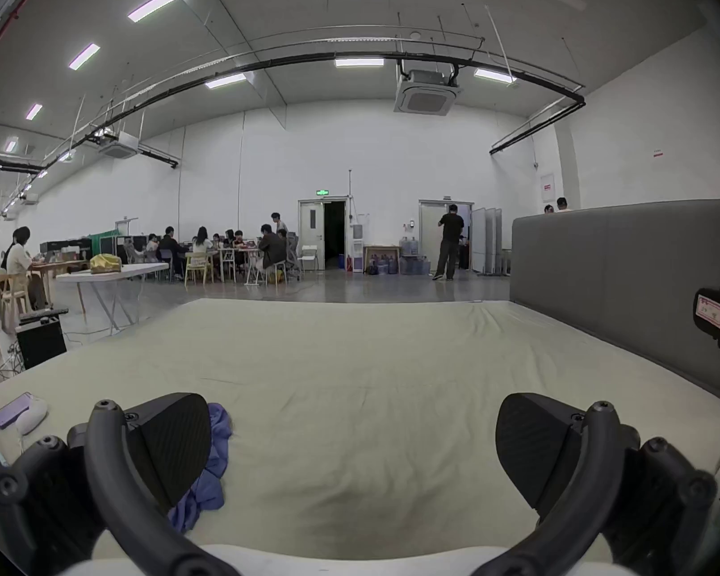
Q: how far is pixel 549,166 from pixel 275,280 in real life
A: 853.4 centimetres.
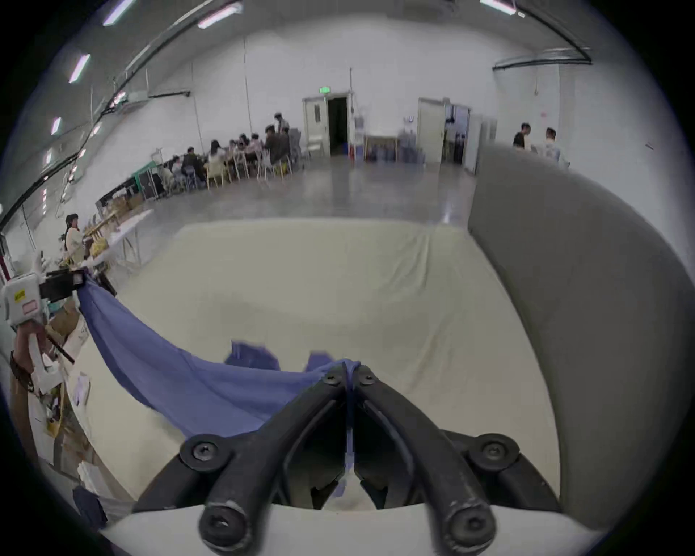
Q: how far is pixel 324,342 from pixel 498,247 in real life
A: 77.2 centimetres.
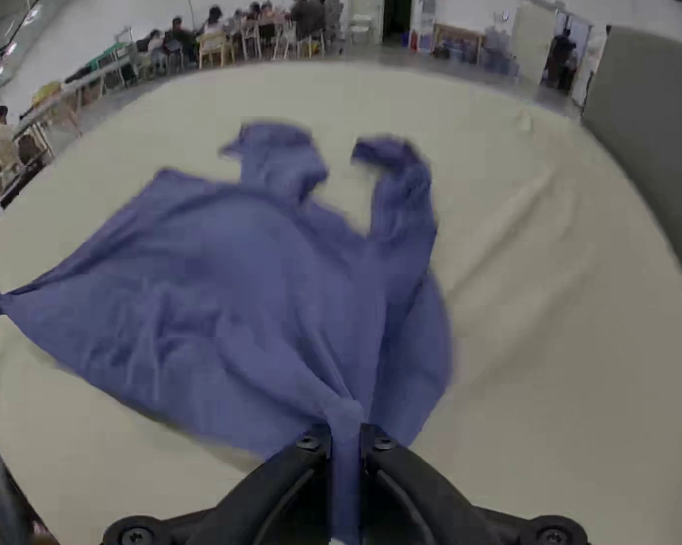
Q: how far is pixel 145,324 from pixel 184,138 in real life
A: 46.1 centimetres.
